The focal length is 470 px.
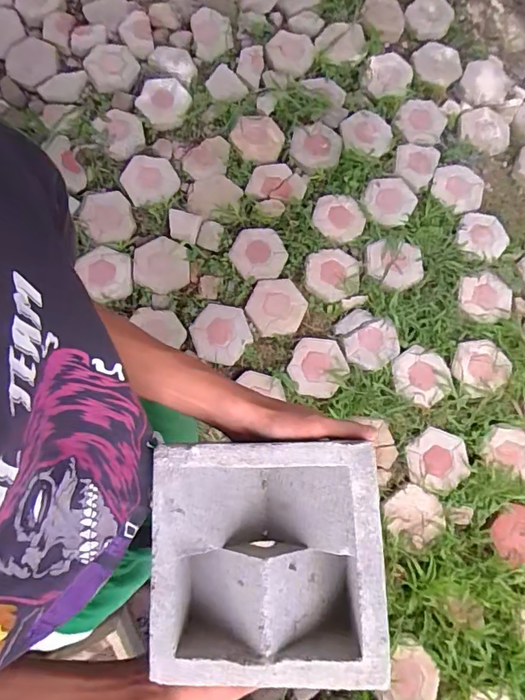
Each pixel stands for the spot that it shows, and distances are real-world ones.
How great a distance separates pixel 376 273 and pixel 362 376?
388 mm

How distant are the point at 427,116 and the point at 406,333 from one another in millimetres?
904

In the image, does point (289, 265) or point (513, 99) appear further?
point (513, 99)

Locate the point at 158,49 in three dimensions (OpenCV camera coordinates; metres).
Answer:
(-0.406, -1.175, 1.787)

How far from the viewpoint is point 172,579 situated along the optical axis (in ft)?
1.338

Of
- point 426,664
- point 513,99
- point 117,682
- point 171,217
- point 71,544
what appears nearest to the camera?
point 71,544

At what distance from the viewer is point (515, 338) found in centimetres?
168.9

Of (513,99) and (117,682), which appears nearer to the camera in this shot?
(117,682)

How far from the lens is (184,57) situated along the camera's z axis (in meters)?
1.790

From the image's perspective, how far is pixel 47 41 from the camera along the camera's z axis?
5.618ft

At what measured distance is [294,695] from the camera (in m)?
1.375

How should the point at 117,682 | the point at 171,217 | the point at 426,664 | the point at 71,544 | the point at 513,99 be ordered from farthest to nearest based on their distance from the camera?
1. the point at 513,99
2. the point at 171,217
3. the point at 426,664
4. the point at 117,682
5. the point at 71,544

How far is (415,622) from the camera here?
1401 millimetres

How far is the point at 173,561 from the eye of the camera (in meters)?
0.410

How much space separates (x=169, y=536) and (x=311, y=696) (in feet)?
4.239

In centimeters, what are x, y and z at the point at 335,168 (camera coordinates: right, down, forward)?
(27.9, -70.4, 181.3)

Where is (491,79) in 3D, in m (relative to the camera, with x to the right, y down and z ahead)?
(0.918, -1.086, 1.908)

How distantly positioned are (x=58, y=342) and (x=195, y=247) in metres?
1.411

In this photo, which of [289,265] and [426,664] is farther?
[289,265]

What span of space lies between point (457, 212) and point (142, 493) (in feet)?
5.742

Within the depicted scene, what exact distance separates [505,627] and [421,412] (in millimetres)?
659

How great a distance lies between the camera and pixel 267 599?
1.323 ft

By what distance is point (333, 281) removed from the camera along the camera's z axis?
5.511 feet
